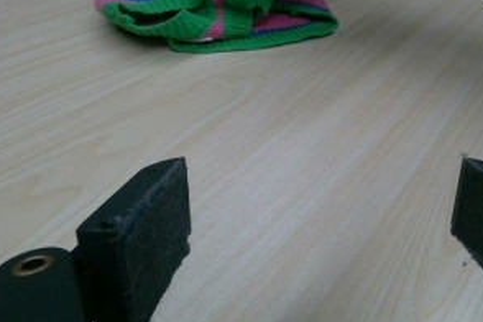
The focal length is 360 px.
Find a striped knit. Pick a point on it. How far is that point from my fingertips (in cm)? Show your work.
Where the fingertips would meet: at (321, 179), depth ≈ 11.4 cm
Striped knit: at (207, 4), depth ≈ 28.4 cm
Forward = object depth - fingertip depth = 28.4 - 11.4 = 17.0 cm
Right of the fingertips ≈ -7.6 cm
Down from the fingertips ≈ -12.9 cm
Distance = √(forward² + right² + down²) = √(17.0² + (-7.6)² + (-12.9)²) = 22.7 cm
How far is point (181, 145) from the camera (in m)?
0.211
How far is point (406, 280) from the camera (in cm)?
17.2
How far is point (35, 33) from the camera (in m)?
0.269
